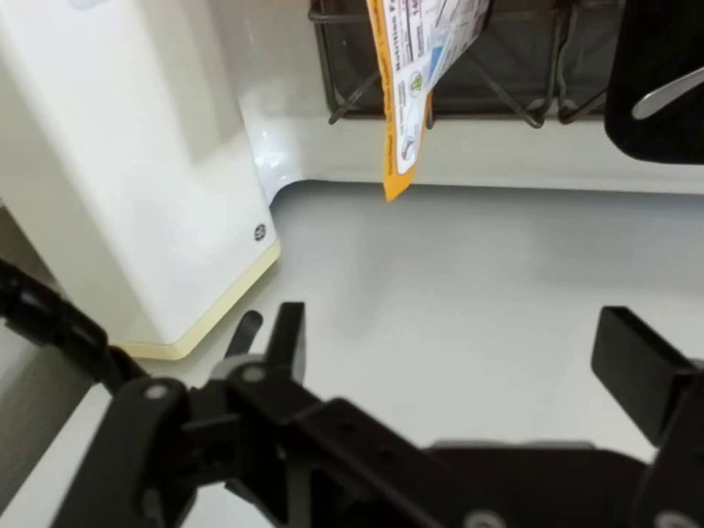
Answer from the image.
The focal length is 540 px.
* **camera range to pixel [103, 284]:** 38.9 centimetres
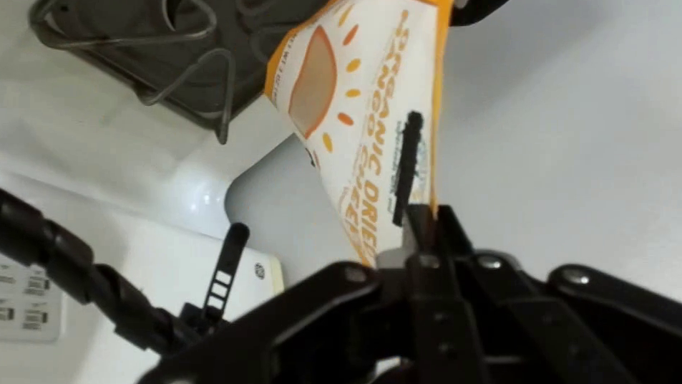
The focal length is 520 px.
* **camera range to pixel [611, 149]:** 47.0 centimetres
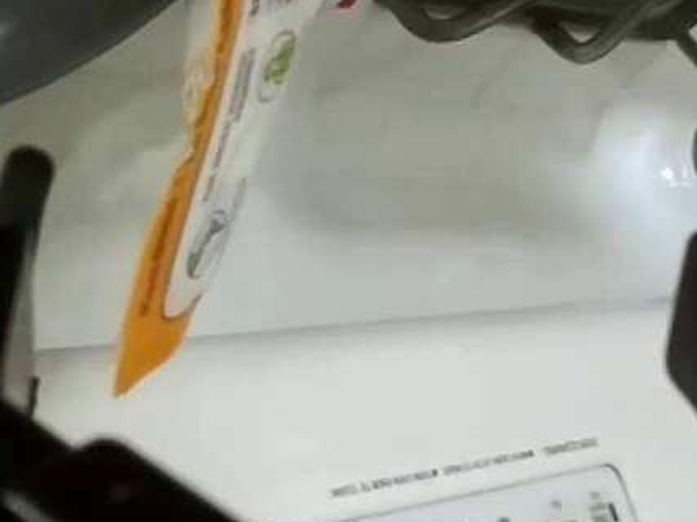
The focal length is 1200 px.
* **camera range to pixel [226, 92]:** 21.2 centimetres
